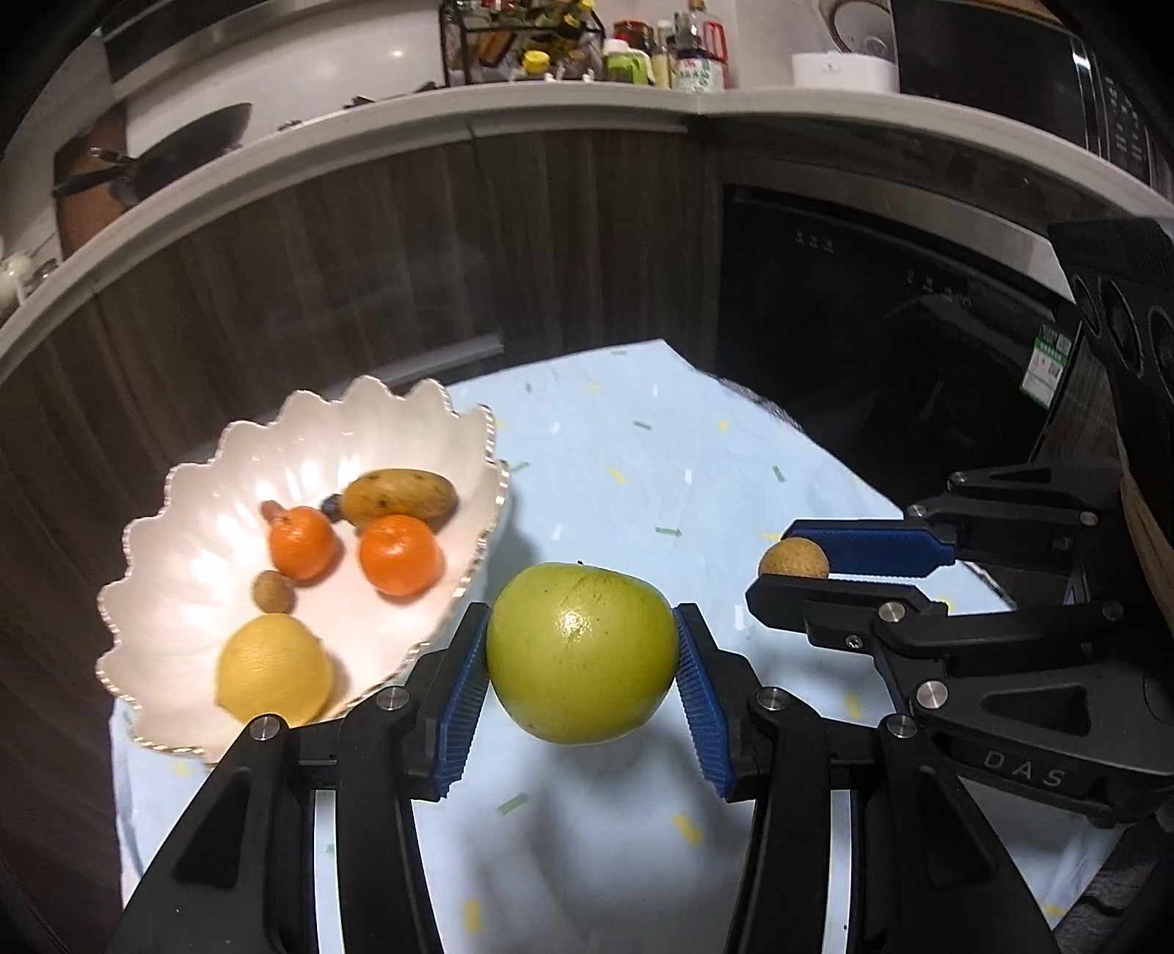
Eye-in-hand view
Judging sizes from this photo as if everything were the same distance away, would you overestimate or underestimate the size of the green apple at pixel (580,643) relative to the dark appliance at pixel (899,346)?
Answer: Overestimate.
Which way in the image should the dark appliance at pixel (899,346) be dragged so it ends up nearer the green apple at pixel (580,643), left or right?
Answer: Left.
In a depth map coloured red for near and blue for far, would the dark appliance at pixel (899,346) be bluer than the green apple at pixel (580,643)?
Answer: Yes.
To push the dark appliance at pixel (899,346) toward the green apple at pixel (580,643), should I put my hand on the left or right side of the dark appliance at pixel (899,346), as seen from the camera?
Answer: Right.
